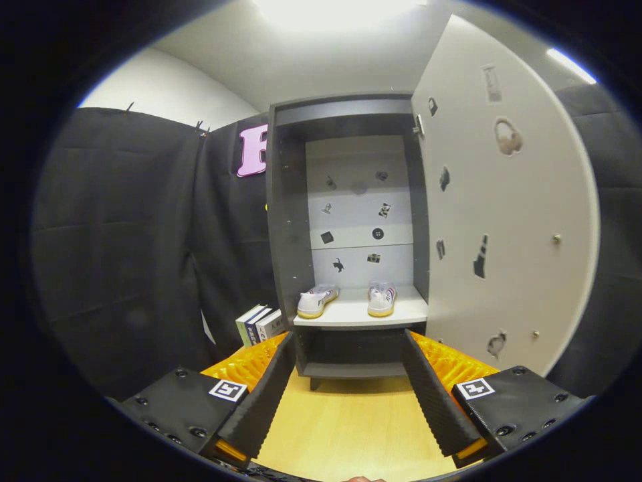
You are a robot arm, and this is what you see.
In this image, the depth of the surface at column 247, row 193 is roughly 99 centimetres.
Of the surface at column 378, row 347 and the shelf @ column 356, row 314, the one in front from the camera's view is the shelf @ column 356, row 314.
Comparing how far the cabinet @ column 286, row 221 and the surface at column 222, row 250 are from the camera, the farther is the surface at column 222, row 250.
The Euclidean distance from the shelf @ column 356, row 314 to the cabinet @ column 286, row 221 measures 35 centimetres.
